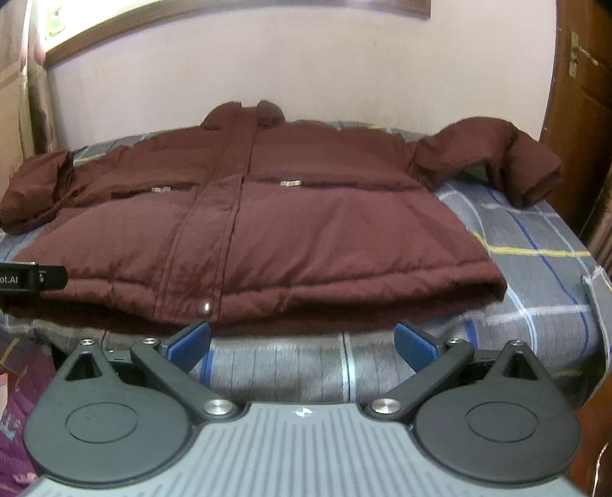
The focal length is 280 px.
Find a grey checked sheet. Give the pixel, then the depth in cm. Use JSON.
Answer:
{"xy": [536, 275], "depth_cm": 26.1}

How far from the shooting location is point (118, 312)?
0.211m

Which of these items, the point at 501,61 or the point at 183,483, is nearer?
the point at 183,483

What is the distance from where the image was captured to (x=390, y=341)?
197 mm

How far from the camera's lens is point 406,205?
0.958 feet

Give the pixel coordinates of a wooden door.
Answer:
(581, 115)

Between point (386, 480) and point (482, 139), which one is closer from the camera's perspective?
point (386, 480)

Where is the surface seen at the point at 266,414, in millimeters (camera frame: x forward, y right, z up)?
(53, -9, -32)

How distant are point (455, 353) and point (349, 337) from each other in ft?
0.417

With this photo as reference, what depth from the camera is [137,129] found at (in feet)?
2.276

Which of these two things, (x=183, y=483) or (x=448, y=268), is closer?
(x=183, y=483)

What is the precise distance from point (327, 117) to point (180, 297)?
0.666m

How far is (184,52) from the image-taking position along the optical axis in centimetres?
56.9

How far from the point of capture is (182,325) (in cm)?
20.0

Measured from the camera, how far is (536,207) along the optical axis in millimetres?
398

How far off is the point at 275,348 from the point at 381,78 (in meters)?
0.735

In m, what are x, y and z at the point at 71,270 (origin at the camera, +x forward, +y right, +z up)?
(0.199, -0.223, -0.008)

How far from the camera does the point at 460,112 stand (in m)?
0.673

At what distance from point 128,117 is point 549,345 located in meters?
1.054
